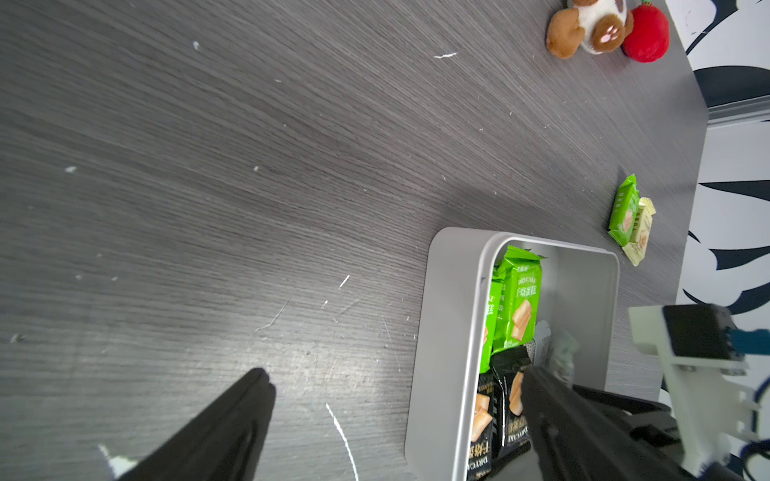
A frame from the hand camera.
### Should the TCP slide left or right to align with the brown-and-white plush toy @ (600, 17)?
right

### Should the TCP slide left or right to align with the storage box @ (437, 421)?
right

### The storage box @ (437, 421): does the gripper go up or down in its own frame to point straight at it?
down

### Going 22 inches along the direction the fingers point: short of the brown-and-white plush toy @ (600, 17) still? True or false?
false

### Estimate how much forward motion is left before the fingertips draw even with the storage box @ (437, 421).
1.8 inches

